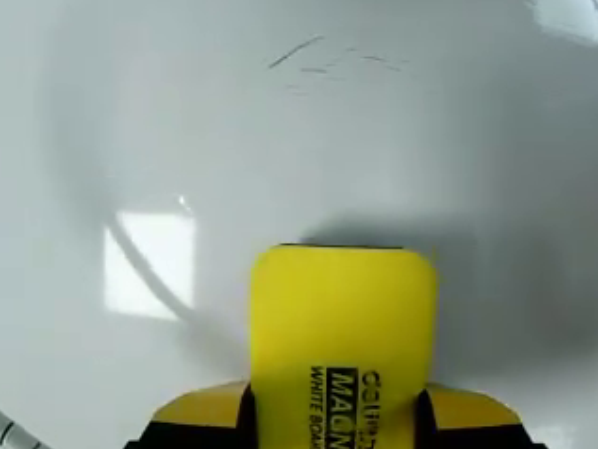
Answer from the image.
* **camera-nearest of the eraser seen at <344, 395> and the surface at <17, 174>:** eraser seen at <344, 395>
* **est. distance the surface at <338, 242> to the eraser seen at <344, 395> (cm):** 5.8
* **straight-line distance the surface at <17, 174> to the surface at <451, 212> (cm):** 18.8
